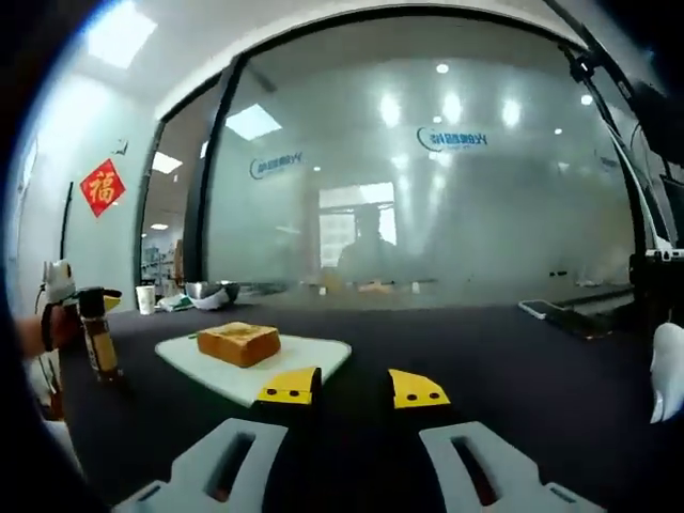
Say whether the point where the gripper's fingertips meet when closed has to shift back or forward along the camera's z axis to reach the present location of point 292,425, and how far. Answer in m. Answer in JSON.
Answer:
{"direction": "back", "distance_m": 0.071}

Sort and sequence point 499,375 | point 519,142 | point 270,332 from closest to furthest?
point 499,375 → point 270,332 → point 519,142

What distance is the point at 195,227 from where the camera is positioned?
0.849 metres

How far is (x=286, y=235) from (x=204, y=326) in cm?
45.3

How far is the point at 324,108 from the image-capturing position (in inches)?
28.94

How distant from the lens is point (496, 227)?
0.596 metres

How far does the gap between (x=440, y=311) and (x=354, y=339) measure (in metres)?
0.299

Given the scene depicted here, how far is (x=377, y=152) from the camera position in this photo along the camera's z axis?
2.255ft

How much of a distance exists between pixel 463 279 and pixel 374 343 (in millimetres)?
420

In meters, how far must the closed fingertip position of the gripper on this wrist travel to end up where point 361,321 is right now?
0.382

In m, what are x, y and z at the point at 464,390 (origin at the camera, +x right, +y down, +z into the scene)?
(0.105, 0.122, 0.171)

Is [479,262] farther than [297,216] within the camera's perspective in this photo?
No

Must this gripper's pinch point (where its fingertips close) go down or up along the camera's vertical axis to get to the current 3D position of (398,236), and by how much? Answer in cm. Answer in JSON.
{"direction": "up", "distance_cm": 13.3}

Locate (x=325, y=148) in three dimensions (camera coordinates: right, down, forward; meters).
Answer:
(-0.103, -0.412, 0.734)

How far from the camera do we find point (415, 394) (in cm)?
7.8

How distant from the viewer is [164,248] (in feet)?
3.663

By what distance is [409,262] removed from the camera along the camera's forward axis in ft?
2.193

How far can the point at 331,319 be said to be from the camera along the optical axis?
1.728 feet

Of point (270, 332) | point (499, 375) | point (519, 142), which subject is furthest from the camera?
point (519, 142)

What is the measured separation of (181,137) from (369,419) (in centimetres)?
185.9

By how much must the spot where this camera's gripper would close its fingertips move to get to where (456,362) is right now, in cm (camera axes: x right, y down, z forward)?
(11.5, 6.8, 11.0)

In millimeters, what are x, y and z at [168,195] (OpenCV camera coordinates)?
(-1268, -460, 1097)

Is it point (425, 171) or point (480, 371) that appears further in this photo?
point (425, 171)

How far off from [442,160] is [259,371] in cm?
72.8

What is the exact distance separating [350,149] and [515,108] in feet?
2.256

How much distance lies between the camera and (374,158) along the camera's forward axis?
2.264ft
